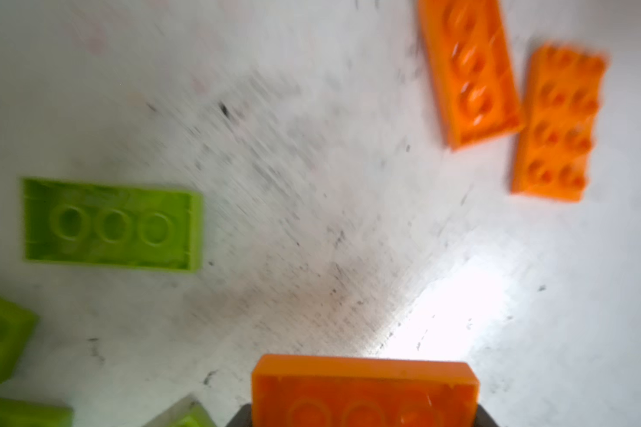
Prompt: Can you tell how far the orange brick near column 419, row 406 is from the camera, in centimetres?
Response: 7.4 cm

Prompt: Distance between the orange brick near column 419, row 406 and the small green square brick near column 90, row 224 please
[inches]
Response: 5.5 in

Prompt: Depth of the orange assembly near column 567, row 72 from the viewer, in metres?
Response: 0.134 m

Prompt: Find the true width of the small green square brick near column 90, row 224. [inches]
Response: 1.2 in

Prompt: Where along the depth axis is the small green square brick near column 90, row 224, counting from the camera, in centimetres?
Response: 11.6 cm

